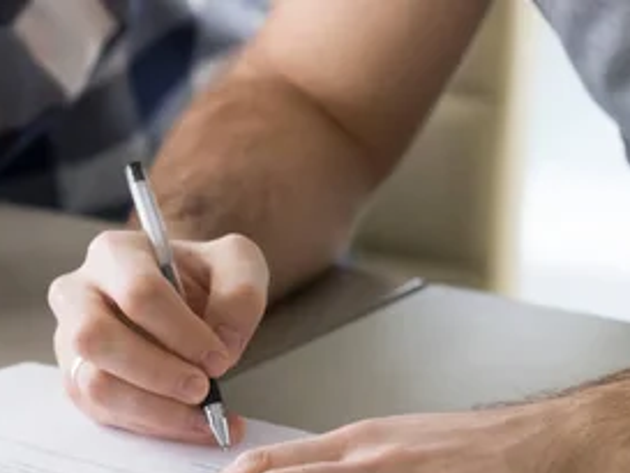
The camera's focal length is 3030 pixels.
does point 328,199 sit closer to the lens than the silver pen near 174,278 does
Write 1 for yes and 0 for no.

0

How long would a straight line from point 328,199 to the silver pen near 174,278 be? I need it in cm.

26.1 centimeters

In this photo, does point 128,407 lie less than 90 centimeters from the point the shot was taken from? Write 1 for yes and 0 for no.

0

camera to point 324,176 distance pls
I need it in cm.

165.0 centimeters

